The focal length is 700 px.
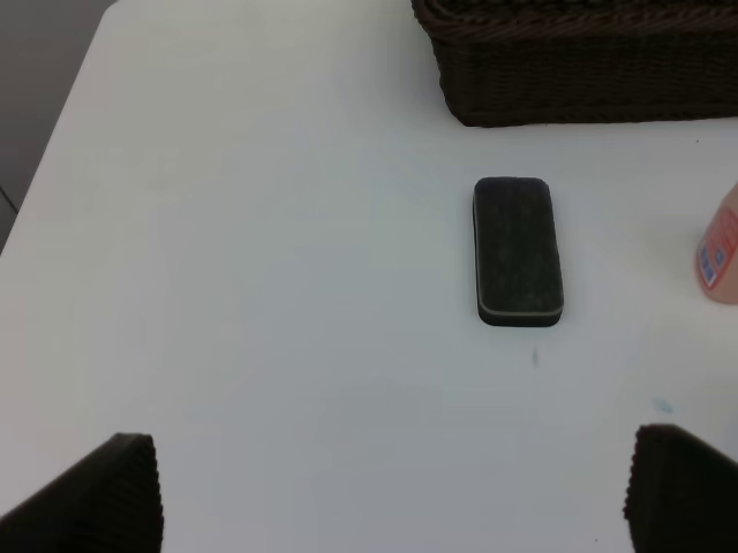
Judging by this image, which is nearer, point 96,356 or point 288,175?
point 96,356

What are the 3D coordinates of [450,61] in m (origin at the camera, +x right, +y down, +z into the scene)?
(0.051, -0.148, 0.472)

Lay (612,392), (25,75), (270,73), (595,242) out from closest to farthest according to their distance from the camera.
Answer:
(612,392)
(595,242)
(270,73)
(25,75)

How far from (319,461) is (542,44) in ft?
0.96

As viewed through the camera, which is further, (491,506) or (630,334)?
(630,334)

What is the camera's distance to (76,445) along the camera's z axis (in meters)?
0.39

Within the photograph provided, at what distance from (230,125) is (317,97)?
0.234 ft

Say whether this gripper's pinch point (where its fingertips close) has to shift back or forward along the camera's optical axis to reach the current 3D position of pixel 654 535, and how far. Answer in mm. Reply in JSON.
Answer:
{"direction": "back", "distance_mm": 18}

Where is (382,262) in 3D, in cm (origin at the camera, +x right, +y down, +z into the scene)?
(0.5, -1.3, 45.5)

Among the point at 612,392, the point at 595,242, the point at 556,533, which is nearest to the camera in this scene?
the point at 556,533

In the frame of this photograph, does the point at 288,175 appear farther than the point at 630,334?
Yes

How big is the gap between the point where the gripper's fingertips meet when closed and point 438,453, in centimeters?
26.7

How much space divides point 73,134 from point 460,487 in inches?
15.11

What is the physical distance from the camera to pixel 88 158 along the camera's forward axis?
51.5 centimetres

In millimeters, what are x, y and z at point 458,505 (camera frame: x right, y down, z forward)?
(43, 116, 365)

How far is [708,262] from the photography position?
0.42 meters

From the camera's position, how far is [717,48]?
17.72 inches

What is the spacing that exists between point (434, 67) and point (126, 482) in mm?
509

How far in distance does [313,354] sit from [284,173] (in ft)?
0.49

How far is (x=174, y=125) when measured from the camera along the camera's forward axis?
0.53 meters

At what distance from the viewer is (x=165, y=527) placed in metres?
0.11

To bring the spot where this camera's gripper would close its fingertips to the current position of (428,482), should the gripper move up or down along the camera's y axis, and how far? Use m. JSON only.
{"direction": "down", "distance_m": 0.077}

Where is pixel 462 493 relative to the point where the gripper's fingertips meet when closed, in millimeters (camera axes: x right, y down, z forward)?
(43, 81, 245)

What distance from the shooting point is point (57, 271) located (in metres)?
0.46

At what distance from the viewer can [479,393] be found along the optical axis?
40.1 centimetres

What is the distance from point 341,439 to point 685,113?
1.119 feet

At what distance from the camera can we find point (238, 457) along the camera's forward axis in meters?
0.38
